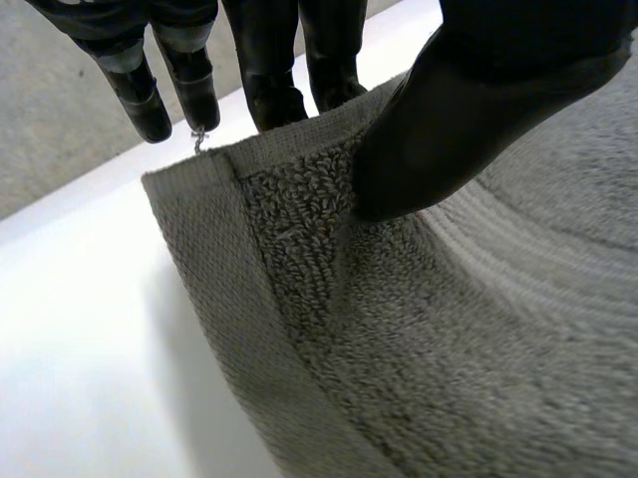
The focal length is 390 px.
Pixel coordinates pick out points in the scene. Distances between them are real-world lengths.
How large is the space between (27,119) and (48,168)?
59 millimetres

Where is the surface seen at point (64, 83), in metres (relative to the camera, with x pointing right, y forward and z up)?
(-0.301, 0.456, 0.188)

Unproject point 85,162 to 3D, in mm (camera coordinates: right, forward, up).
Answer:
(-298, 493, 101)

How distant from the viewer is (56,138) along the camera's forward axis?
46.9 cm

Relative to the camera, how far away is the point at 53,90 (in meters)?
0.453

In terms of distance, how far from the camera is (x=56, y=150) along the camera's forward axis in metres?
0.472

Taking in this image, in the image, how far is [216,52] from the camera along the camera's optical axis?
53.9cm

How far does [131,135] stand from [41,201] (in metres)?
0.134

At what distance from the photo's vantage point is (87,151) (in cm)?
49.1

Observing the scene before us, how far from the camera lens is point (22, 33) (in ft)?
1.385

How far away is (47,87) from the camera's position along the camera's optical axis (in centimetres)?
44.8

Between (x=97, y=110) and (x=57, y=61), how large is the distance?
6.2 centimetres

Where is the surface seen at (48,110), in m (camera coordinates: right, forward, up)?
(-0.319, 0.455, 0.156)

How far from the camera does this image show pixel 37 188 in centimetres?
47.4

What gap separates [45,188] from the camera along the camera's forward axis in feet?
1.570
